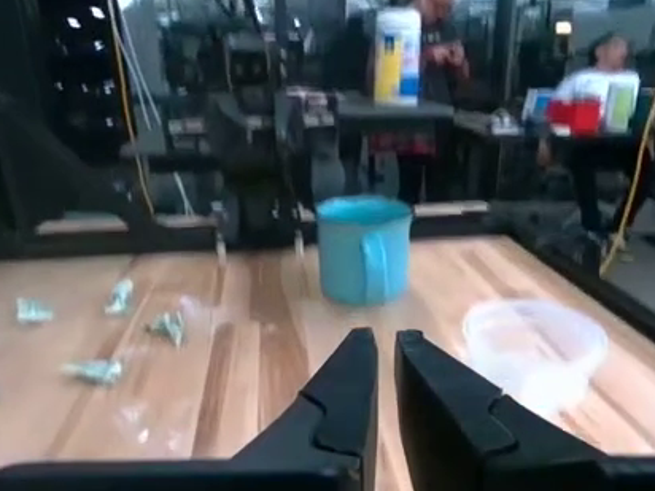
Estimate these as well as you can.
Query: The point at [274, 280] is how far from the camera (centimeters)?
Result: ~63.0 cm.
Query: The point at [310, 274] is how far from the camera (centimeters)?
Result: ~65.0 cm.
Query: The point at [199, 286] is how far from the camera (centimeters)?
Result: ~61.7 cm.
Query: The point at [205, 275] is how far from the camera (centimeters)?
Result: ~65.0 cm.
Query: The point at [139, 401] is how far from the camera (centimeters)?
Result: ~40.3 cm.
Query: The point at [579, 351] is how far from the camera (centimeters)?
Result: ~39.1 cm.
